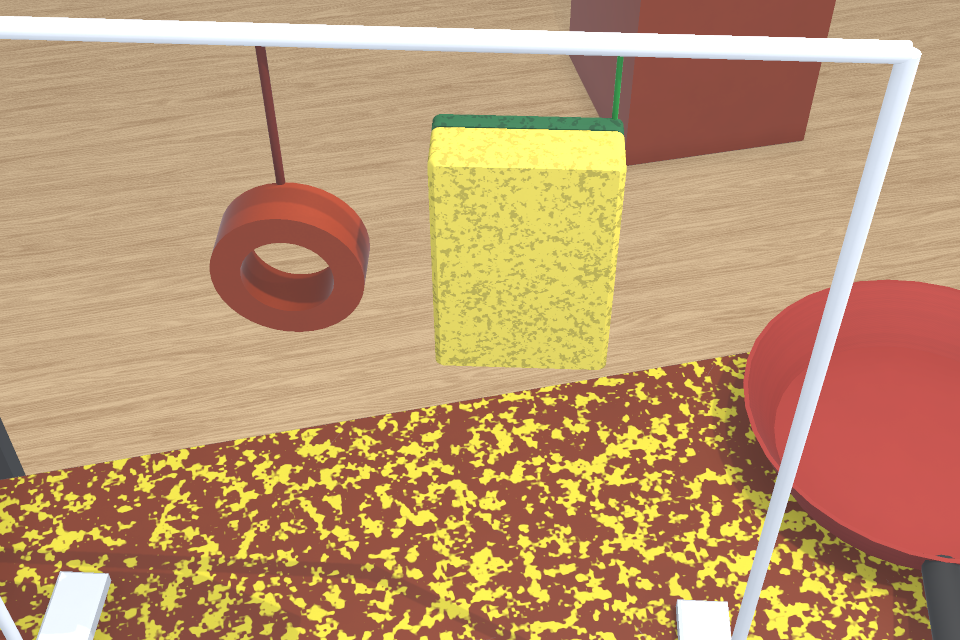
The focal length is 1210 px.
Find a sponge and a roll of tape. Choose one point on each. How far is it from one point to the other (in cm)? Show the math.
Sponge: at (524, 238), depth ~ 38.7 cm
Roll of tape: at (300, 226), depth ~ 39.6 cm
Offset in the image plane ~ 7.3 cm
Depth offset = 39.6 - 38.7 = 0.9 cm
Total distance = sqrt(offset in the image plane**2 + depth offset**2) = sqrt(7.3**2 + 0.9**2) = 7.4 cm
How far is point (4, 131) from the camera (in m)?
2.48
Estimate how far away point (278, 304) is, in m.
0.42
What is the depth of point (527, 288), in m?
0.40
